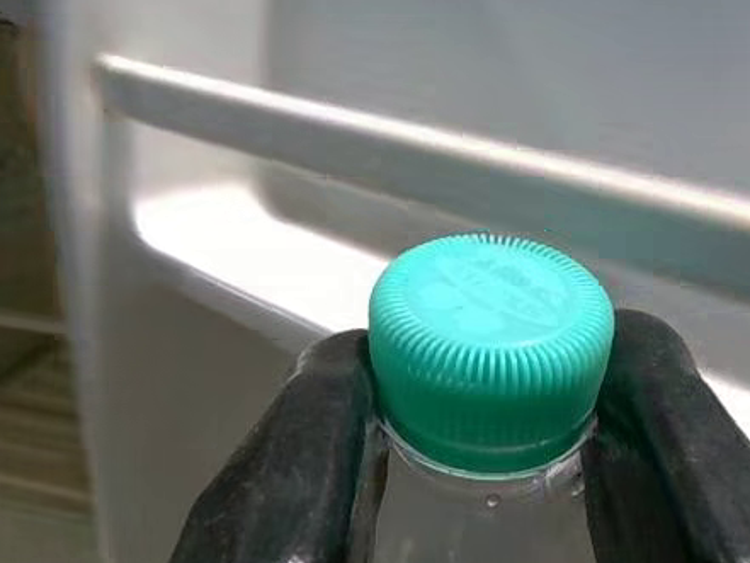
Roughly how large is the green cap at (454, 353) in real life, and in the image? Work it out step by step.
Physical size ≈ 2.7 cm
Edges: (371, 353), (607, 353)
Apparent size = 607 - 371 = 236 px
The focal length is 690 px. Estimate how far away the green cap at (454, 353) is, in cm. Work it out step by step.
Distance = focal length × physical size / apparent size = 690 × 2.7 / 236 = 7.9 cm
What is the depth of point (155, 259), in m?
0.189
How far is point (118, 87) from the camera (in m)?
0.177
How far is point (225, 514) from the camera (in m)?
0.061
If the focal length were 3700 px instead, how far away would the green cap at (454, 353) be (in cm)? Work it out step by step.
Distance = focal length × physical size / apparent size = 3700 × 2.7 / 236 = 42.3 cm
